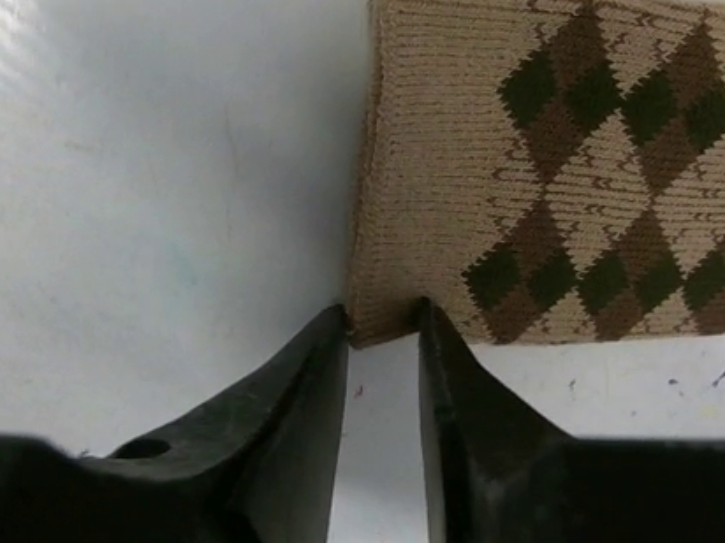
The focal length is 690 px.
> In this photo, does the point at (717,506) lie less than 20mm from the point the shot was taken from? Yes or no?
no
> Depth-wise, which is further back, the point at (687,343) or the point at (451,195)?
the point at (687,343)
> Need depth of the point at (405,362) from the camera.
about 161mm
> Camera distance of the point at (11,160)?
about 123mm
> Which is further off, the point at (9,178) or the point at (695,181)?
the point at (695,181)
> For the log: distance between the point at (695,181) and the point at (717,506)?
about 132mm
